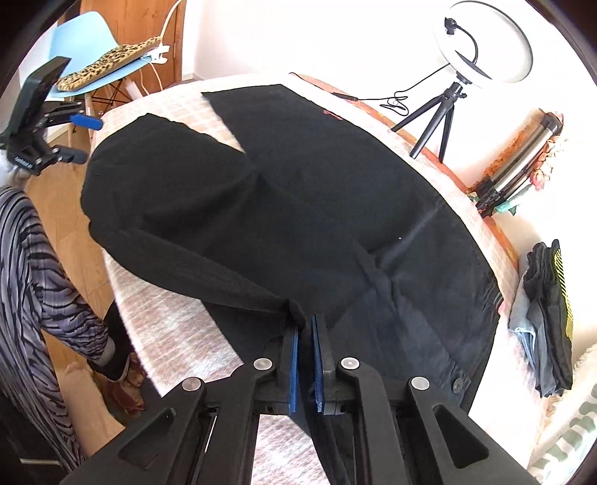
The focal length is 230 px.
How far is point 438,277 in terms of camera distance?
0.797 feet

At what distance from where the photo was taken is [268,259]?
19.7 centimetres

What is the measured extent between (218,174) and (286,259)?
12.8cm

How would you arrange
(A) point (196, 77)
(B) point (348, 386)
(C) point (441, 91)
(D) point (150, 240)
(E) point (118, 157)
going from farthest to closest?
(A) point (196, 77) > (C) point (441, 91) > (E) point (118, 157) > (D) point (150, 240) > (B) point (348, 386)

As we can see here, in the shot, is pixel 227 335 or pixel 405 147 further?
pixel 405 147

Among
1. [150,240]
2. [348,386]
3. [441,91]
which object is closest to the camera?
[348,386]

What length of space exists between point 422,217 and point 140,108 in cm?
56.5

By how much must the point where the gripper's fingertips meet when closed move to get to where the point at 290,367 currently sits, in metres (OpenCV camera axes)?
(-0.005, 0.002, -0.053)

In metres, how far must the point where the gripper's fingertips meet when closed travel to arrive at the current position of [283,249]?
0.09

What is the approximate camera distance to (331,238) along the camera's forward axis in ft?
0.70

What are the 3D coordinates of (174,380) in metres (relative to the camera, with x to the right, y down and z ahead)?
(-0.097, 0.093, 0.139)

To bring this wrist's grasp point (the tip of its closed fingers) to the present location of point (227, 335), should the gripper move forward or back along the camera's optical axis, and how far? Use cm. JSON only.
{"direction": "forward", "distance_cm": 3.6}

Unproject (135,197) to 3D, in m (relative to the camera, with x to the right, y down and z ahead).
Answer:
(-0.177, -0.066, 0.194)

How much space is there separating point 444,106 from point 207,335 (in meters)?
0.53

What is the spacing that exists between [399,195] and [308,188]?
137 mm

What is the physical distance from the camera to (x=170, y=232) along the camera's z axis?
189 millimetres

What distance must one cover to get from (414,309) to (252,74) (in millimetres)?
695

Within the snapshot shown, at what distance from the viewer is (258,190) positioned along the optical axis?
9.15 inches

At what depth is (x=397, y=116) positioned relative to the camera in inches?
18.74

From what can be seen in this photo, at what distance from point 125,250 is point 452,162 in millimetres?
635

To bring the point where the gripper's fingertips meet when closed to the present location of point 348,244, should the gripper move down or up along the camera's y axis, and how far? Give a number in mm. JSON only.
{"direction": "up", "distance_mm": 50}

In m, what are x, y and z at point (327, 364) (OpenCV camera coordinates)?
(0.009, 0.038, 0.076)

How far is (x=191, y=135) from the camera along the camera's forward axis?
0.27m

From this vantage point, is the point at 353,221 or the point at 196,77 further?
the point at 196,77

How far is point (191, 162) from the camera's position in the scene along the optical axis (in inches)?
9.25

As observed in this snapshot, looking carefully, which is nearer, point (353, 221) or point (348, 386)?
point (348, 386)

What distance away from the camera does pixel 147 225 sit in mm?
182
